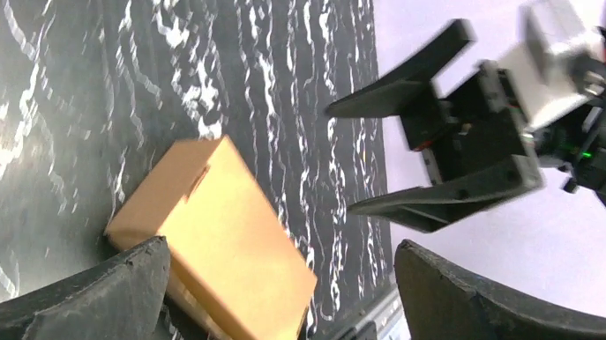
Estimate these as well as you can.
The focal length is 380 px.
Input: Distance from the end of the fingers to the box near (243, 280), please. No need to be exact.
Output: About 14 cm straight-line.
